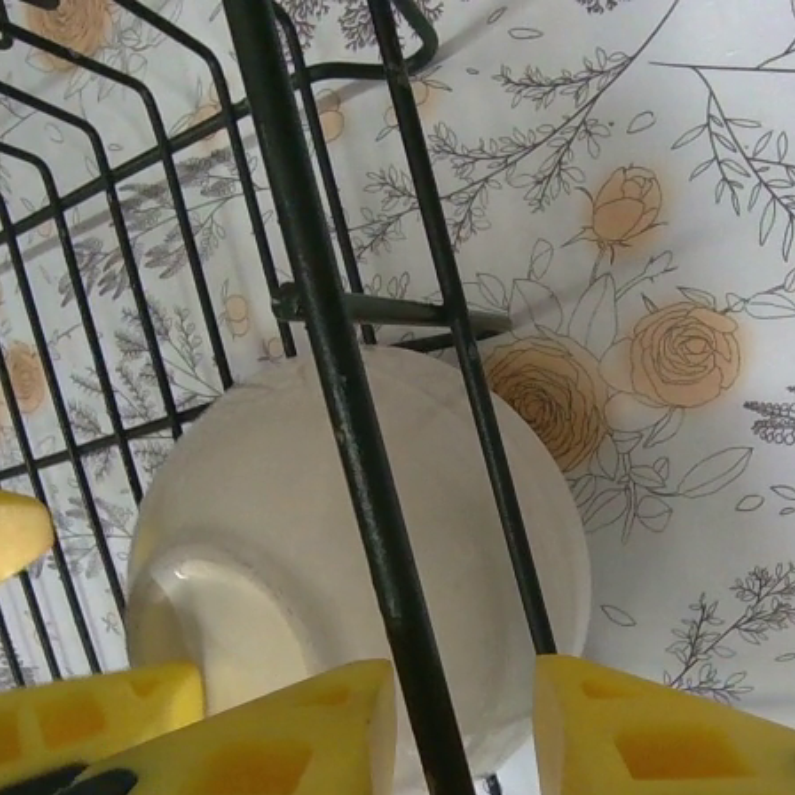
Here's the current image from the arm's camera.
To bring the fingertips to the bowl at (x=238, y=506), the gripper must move 4.2 cm to the left, 0.2 cm up and 4.4 cm forward.
